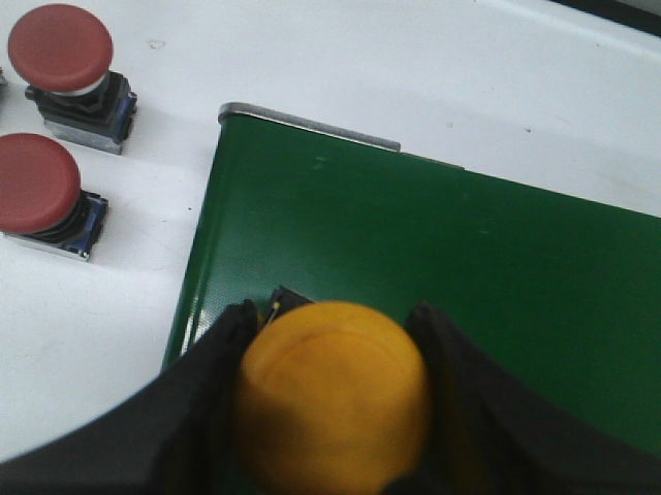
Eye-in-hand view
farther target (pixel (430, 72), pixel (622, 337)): Pixel (430, 72)
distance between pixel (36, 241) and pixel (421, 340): 185 mm
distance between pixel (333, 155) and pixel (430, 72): 140 mm
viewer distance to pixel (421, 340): 117 mm
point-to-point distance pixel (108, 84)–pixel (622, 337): 262 mm
